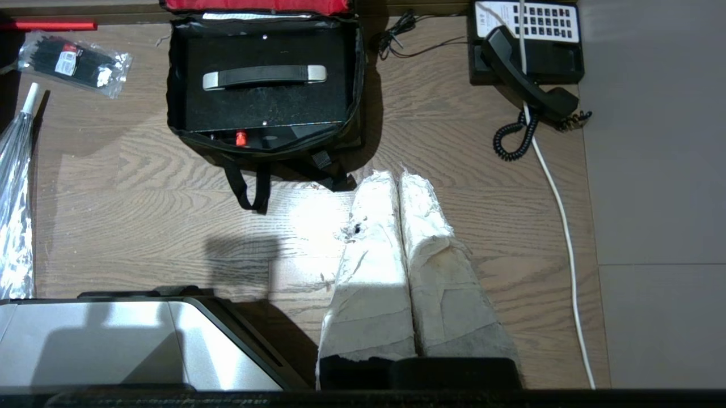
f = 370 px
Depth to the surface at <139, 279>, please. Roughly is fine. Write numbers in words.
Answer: sixty-nine centimetres
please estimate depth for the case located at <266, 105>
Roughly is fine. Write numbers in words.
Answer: fifty-eight centimetres
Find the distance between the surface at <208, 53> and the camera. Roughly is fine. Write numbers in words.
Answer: sixty centimetres
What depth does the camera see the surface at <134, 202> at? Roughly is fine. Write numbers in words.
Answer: seventy-two centimetres
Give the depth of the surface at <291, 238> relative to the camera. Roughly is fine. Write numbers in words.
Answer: seventy centimetres
